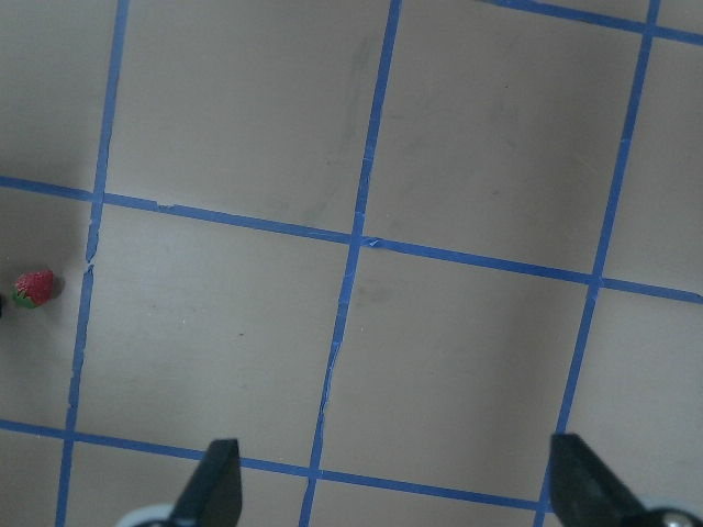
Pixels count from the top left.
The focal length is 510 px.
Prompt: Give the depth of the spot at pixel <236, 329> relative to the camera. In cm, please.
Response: 49.1 centimeters.

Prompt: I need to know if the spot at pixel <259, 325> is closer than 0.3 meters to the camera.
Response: No.

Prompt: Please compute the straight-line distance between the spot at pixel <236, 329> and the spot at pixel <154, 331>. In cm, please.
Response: 7.8 centimeters.

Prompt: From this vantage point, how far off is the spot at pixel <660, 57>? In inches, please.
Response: 18.8 inches.

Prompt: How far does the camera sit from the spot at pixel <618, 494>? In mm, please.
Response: 112 millimeters.

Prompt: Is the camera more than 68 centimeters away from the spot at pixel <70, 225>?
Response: No.

